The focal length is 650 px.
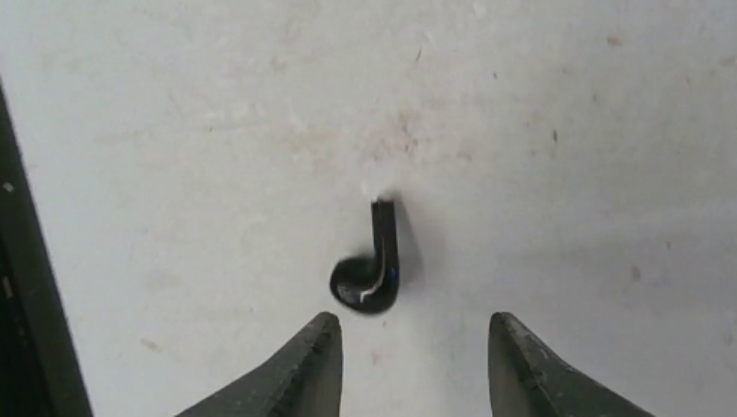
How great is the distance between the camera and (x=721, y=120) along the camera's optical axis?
15.3cm

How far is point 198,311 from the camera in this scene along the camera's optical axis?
192mm

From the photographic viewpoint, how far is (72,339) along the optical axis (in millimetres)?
203

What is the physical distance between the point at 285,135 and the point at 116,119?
0.152ft

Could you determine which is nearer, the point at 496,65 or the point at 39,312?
the point at 496,65

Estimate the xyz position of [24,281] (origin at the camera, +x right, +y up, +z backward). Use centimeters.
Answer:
(-11.3, -2.4, -21.9)

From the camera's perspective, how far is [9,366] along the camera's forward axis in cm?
21.9

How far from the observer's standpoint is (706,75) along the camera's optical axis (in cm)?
15.0

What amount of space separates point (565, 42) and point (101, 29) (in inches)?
4.57

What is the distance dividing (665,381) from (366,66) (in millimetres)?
120

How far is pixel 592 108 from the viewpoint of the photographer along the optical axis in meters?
0.157

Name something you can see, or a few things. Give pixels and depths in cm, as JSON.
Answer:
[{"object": "black stemmed earbud", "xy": [370, 273], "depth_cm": 17.5}]

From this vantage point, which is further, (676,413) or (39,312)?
(39,312)

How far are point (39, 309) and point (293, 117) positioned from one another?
0.118m

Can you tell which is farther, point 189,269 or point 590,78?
point 189,269

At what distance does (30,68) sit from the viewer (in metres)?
0.178

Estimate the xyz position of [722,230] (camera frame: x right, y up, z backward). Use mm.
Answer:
(92, -6, -160)

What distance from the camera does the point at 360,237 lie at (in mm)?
177
